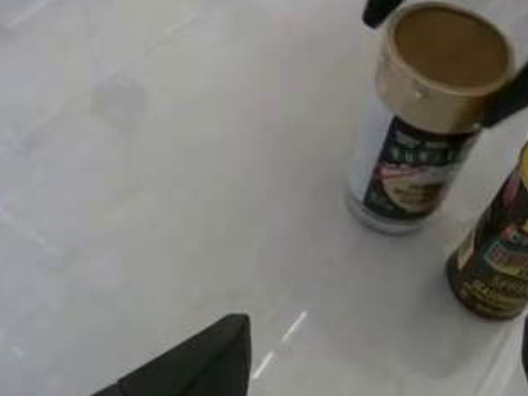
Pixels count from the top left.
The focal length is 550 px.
How wide does the hand have to open to take the tan lid seen at (445, 65), in cm? Answer in a sentence. -> The true width of the tan lid seen at (445, 65) is 5.1 cm.
For this image, determine the depth of the tan lid seen at (445, 65). Use cm. Answer in a sentence. -> The picture puts the tan lid seen at (445, 65) at a depth of 23.5 cm.
